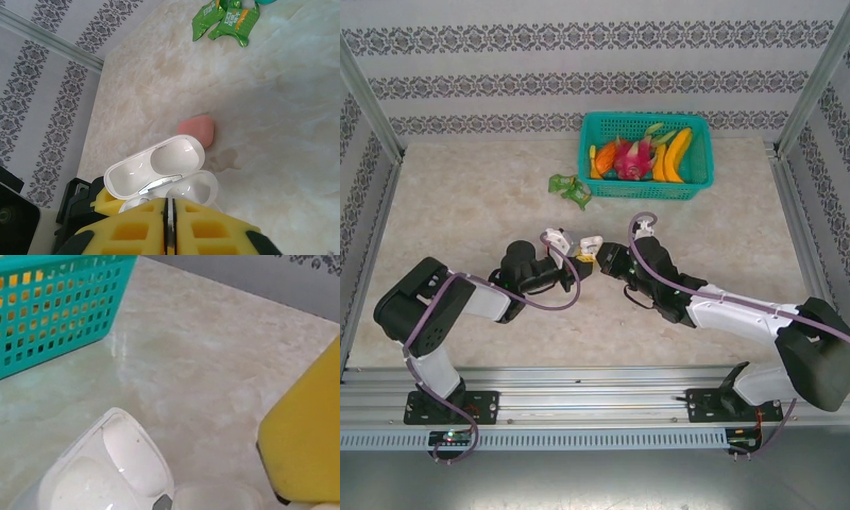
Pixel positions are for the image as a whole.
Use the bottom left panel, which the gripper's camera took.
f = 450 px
the surface at x=215, y=455 observed depth (inches) ... 12.3
the surface at x=213, y=311 farther than the surface at x=297, y=422 by (inches) ... 18.6
viewer distance to the surface at x=0, y=447 (inches) ... 11.6
depth to the surface at x=164, y=418 (inches) ... 13.6
